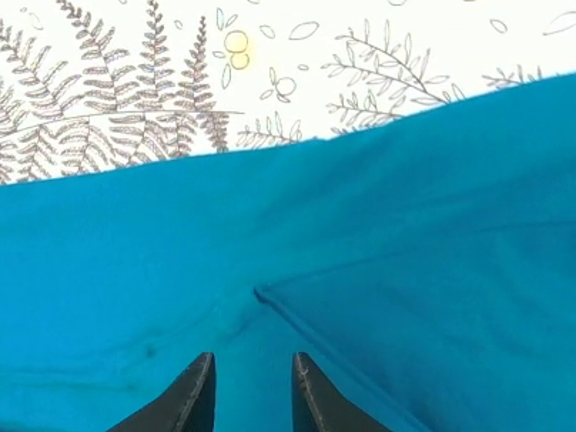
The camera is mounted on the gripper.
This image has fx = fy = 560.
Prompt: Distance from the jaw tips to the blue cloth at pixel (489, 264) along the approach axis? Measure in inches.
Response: about 1.5 inches

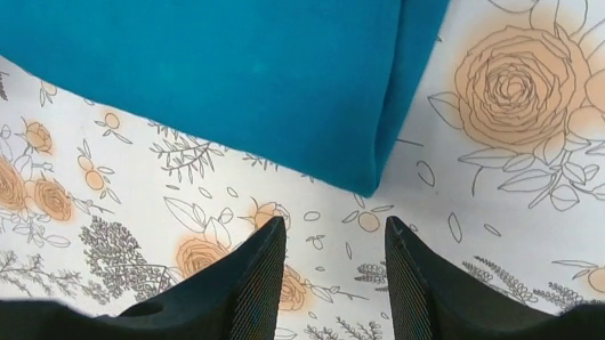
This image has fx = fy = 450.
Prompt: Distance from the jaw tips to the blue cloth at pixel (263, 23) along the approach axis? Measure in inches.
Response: about 1.8 inches

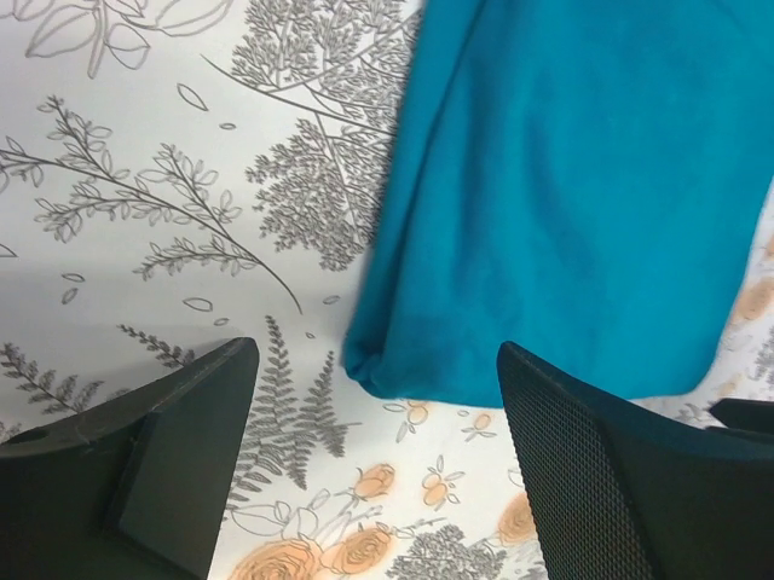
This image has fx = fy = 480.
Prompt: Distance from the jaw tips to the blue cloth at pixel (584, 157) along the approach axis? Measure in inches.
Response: about 2.5 inches

